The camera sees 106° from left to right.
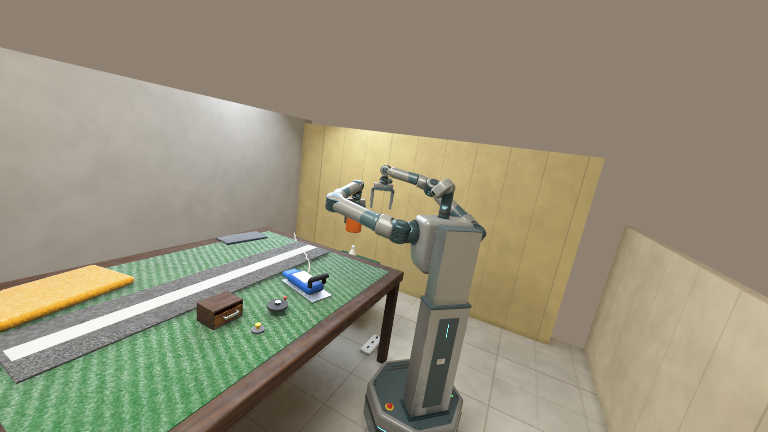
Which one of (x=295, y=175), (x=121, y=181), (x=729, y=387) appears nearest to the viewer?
(x=729, y=387)

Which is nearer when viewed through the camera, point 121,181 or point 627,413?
point 627,413

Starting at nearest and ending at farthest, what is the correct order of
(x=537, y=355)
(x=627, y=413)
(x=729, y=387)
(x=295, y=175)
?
(x=729, y=387), (x=627, y=413), (x=537, y=355), (x=295, y=175)

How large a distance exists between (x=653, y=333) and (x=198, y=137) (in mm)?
3753

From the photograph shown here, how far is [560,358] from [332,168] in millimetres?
3200

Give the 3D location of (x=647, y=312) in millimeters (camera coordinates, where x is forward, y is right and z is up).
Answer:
(1859, 1692, -620)

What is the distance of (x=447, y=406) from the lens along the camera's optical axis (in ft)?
5.337

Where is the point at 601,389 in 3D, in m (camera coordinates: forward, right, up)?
(2.249, 1.690, -1.348)

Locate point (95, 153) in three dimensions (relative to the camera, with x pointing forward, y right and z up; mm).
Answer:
(2080, -2073, 449)

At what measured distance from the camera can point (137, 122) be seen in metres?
2.257

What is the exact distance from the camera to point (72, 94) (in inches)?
75.39

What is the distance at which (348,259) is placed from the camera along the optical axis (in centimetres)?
225.2

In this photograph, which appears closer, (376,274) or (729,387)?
(729,387)

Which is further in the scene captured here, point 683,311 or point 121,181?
point 121,181

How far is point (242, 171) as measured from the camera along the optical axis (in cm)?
318.1

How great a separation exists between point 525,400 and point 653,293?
44.98 inches

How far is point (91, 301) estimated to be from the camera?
1.326 meters

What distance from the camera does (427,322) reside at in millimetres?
1446

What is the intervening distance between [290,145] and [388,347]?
2710 mm

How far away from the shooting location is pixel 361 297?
172.4cm

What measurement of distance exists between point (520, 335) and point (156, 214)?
3640 millimetres

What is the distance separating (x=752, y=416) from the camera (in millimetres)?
1004

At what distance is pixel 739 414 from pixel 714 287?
533 mm
